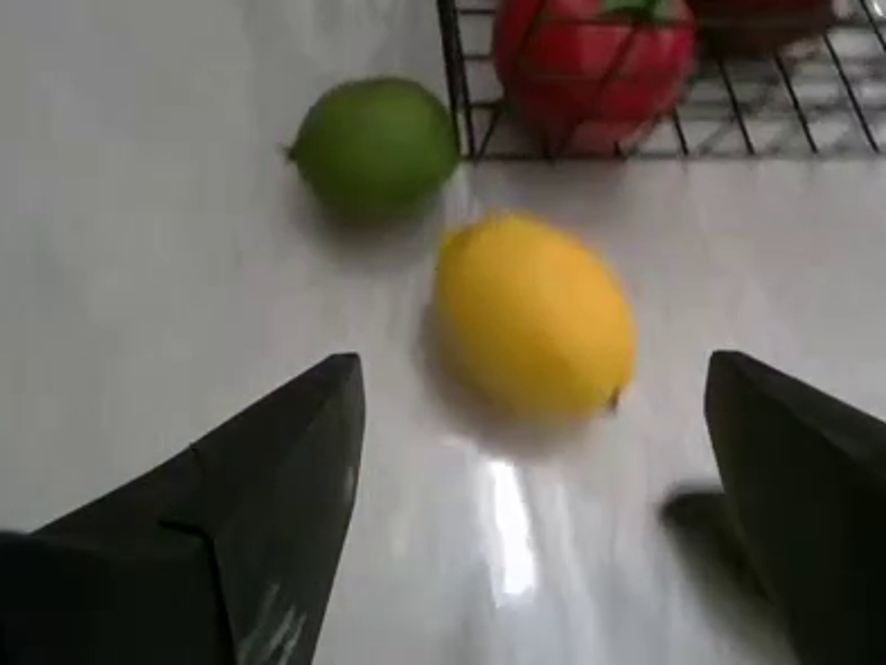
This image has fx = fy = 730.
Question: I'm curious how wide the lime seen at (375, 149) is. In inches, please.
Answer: 2.1in

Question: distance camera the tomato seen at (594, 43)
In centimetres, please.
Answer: Its depth is about 24.1cm.

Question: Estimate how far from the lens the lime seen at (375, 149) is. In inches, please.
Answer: It's about 9.2in away.

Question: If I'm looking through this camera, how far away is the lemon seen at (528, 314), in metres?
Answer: About 0.207m.

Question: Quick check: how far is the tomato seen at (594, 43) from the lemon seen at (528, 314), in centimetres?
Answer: Just about 9.6cm.

